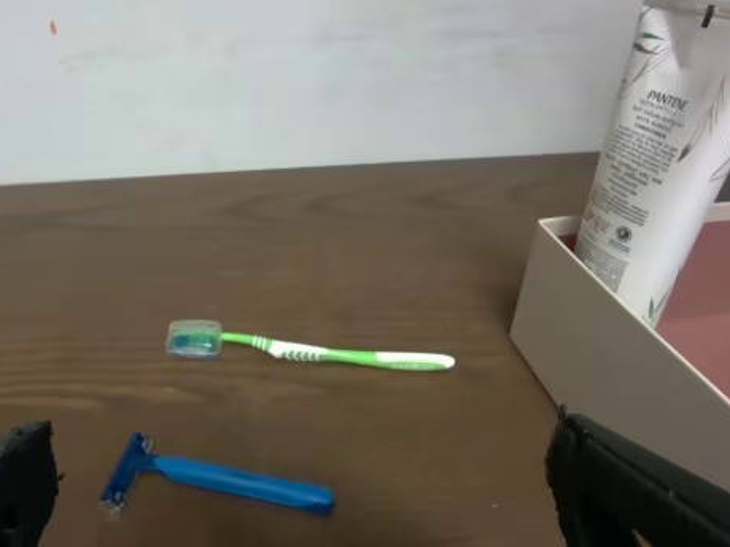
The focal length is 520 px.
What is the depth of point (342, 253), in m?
0.448
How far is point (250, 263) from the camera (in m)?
0.441
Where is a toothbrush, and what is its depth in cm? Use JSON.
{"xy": [198, 337], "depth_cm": 34.7}
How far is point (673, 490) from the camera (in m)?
0.064
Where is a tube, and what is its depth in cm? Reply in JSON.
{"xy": [713, 43], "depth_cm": 21.0}
